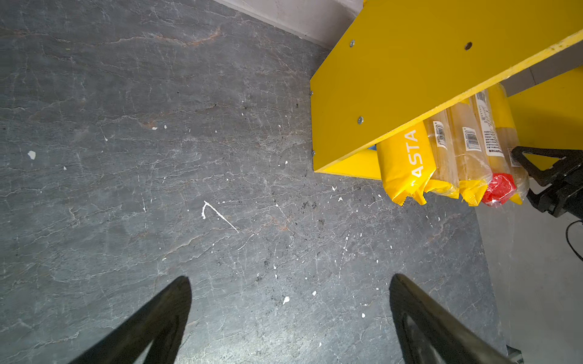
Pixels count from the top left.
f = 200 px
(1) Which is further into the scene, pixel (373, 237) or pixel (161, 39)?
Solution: pixel (373, 237)
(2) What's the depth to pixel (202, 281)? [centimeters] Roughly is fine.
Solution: 29 cm
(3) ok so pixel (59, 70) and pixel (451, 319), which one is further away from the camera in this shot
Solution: pixel (59, 70)
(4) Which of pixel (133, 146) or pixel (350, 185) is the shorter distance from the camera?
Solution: pixel (133, 146)
